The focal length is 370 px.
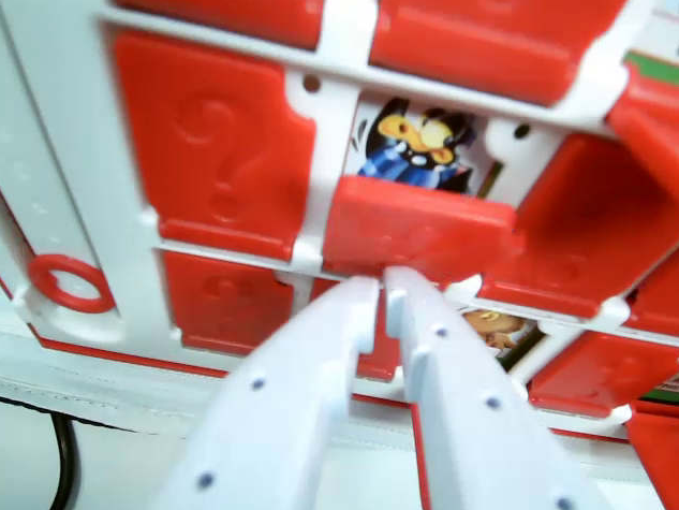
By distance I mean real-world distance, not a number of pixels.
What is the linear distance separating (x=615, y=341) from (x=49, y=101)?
0.116 meters

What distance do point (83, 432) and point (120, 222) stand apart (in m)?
0.103

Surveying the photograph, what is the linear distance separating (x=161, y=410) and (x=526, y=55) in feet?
0.440

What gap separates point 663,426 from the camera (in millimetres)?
108

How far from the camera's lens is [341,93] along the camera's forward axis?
5.1cm

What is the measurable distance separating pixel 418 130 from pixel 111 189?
54 mm

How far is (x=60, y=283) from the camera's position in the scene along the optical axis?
91 millimetres

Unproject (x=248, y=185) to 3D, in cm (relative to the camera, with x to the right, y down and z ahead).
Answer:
(-1.5, -1.2, 6.3)

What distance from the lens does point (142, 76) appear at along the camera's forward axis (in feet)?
0.165

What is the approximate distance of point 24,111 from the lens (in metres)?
0.057

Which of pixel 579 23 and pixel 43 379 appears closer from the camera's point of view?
pixel 579 23

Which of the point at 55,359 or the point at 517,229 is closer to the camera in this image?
the point at 517,229

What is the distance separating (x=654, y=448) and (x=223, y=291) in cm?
12.3

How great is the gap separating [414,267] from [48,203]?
0.233ft

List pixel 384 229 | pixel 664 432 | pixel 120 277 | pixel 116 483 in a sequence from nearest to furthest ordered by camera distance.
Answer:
1. pixel 384 229
2. pixel 120 277
3. pixel 664 432
4. pixel 116 483

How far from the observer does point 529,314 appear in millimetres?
79

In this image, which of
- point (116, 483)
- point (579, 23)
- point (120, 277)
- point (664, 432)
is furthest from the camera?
point (116, 483)

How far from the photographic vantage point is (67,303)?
0.305 feet

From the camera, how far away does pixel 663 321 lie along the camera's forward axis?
7.7 centimetres

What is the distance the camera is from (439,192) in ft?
0.192

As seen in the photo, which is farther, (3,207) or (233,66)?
(3,207)

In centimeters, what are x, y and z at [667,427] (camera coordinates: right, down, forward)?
(9.5, 5.0, 10.8)

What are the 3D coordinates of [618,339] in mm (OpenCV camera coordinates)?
(62, 19, 83)
